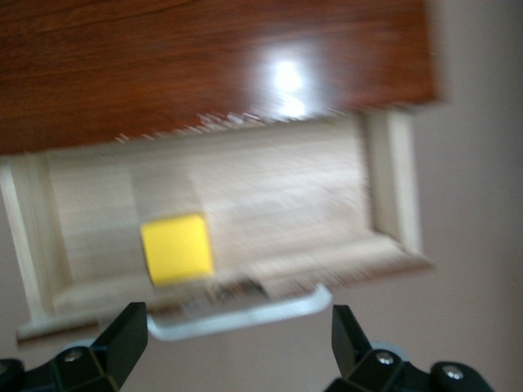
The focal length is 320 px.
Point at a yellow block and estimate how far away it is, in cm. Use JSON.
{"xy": [176, 247], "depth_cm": 26.2}
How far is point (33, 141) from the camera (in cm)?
20.1
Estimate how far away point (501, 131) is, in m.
0.410
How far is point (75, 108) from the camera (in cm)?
20.3
